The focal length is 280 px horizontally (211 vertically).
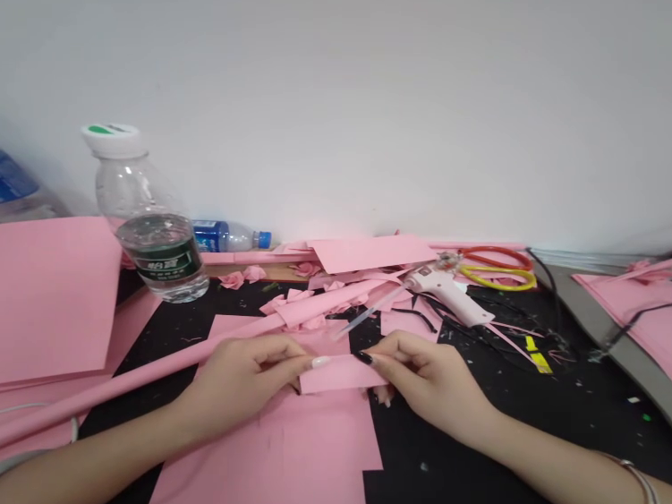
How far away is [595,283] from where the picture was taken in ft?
1.35

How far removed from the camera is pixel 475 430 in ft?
0.65

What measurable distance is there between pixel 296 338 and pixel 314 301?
55 millimetres

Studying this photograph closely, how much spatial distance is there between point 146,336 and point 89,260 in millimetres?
115

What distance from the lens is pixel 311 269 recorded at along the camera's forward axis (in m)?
0.37

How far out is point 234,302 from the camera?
12.77 inches

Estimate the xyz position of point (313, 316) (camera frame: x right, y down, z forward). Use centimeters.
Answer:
(-2.5, 9.2, 29.6)

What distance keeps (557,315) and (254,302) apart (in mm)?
373

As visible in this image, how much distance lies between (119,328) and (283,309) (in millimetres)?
176

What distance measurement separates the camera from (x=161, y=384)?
0.23 m

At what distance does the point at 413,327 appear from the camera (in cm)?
32.5

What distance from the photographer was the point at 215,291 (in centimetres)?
33.2

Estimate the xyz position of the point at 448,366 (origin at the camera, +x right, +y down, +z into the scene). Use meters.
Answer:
(0.085, 0.116, 0.213)

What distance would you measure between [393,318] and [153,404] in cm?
26.2

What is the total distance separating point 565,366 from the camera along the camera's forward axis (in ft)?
1.04

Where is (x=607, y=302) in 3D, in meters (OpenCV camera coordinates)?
(0.342, 0.086, 0.382)

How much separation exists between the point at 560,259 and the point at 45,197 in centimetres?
70.1

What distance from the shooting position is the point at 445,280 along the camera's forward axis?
36.5cm
